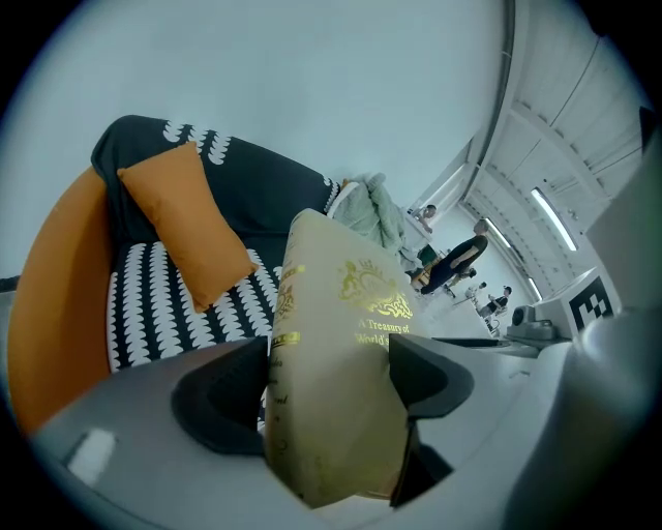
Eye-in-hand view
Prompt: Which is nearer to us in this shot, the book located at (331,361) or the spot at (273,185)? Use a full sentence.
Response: Of the book located at (331,361) and the spot at (273,185), the one in front from the camera's view is the book located at (331,361).

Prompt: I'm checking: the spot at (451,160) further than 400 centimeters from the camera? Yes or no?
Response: No

